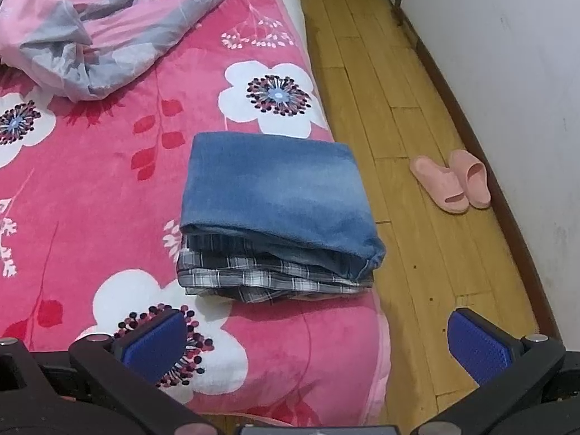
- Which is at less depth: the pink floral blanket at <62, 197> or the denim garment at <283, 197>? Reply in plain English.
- It's the denim garment.
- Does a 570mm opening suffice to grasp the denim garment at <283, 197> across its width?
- yes
